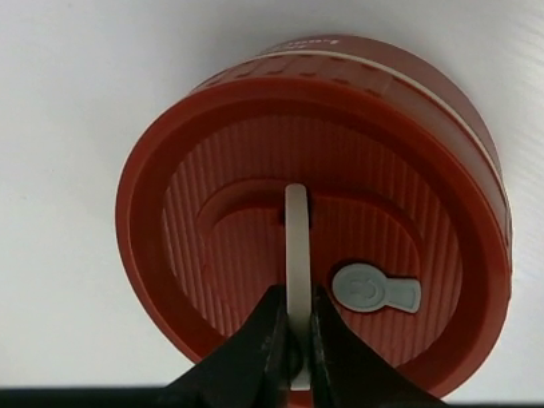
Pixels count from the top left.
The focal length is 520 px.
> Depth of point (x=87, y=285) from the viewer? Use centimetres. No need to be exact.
27 centimetres
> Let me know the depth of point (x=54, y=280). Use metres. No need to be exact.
0.28 metres
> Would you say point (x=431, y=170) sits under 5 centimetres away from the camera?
no
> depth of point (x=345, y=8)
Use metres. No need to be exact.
0.17 metres
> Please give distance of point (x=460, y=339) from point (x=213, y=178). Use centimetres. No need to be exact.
8 centimetres
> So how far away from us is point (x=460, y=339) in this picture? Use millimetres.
136 millimetres
